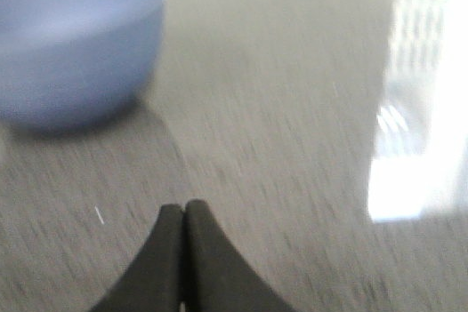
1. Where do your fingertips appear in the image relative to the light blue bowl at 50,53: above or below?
below
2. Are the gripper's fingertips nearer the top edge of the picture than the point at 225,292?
yes
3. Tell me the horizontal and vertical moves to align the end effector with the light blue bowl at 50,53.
left: 0.066 metres, then up: 0.024 metres
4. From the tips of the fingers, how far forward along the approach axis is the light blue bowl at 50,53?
about 0.114 metres
